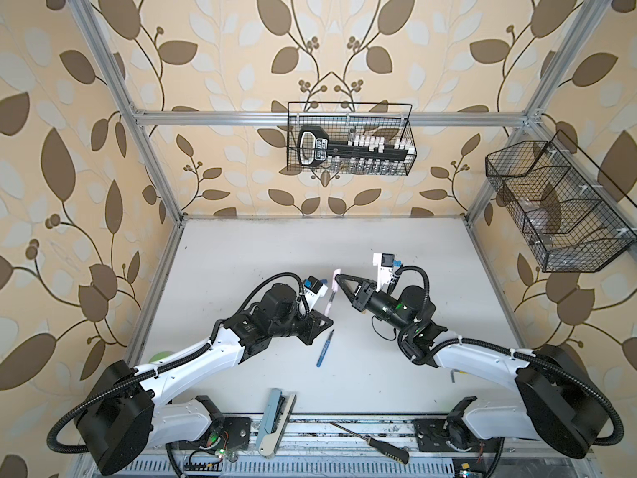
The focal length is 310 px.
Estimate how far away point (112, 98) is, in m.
0.88
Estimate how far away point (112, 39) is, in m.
0.80
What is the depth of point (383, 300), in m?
0.70
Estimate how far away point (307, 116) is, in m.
0.91
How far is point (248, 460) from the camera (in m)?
0.72
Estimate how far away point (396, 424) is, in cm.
77.3
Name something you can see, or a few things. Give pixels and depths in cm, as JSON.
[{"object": "black handled screwdriver", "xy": [396, 454], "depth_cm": 70.5}, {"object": "black socket tool set", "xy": [314, 146], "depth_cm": 84.8}]
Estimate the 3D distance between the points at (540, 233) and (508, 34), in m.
0.51
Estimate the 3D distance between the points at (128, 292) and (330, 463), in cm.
74.9
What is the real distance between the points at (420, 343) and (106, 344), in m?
0.82
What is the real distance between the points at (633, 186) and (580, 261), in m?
0.19
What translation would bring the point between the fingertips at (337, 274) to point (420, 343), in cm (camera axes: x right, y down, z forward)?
15.9, 13.0, -12.5
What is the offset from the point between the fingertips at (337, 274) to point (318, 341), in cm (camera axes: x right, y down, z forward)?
-3.9, 20.8, 14.3
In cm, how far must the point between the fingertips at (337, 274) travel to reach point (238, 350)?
31.2
